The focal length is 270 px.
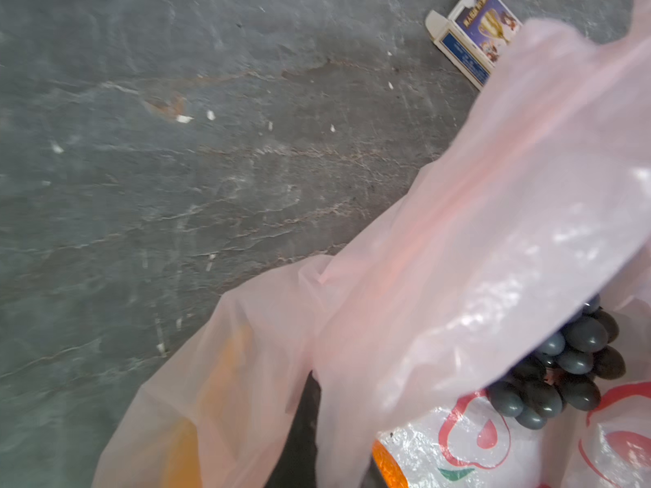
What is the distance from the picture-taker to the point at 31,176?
0.419ft

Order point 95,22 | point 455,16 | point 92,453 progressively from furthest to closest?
point 455,16 > point 95,22 > point 92,453

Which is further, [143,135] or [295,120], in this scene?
[295,120]

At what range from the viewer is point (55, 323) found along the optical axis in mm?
124

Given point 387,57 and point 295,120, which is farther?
point 387,57

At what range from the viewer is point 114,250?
13.3 centimetres

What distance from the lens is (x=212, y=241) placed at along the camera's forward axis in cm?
14.6

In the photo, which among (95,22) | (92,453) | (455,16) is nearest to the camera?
(92,453)

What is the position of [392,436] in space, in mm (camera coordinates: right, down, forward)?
(38, 102, 160)

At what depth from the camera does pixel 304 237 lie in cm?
16.0

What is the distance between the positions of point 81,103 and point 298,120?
0.112m

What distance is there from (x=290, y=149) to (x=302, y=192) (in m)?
0.026

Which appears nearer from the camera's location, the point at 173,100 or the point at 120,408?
the point at 120,408

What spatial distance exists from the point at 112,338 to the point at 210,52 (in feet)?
0.504

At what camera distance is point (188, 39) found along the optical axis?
6.14 inches

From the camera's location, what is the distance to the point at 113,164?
13.8 centimetres

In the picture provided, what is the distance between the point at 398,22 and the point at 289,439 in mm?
250

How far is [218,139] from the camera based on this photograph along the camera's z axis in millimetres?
154

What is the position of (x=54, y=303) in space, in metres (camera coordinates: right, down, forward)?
(-0.122, 0.025, 0.125)

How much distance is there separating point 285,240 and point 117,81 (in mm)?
119

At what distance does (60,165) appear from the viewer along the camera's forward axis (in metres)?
0.131

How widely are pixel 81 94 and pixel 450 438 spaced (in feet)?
0.889

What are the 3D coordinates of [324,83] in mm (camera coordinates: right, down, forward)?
(-1, -99, 177)
